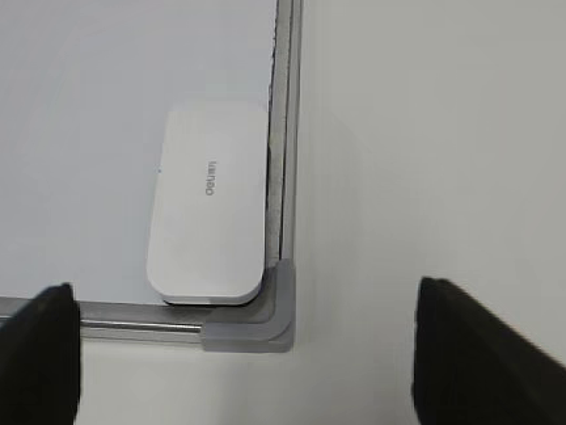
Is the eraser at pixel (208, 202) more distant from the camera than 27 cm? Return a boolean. true
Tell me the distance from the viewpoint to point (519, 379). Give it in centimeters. 8.7 cm
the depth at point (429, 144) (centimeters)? 41.4 cm
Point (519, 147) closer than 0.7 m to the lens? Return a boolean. true
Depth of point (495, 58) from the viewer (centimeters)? 45.7 cm
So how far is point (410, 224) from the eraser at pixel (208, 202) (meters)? 0.119 m
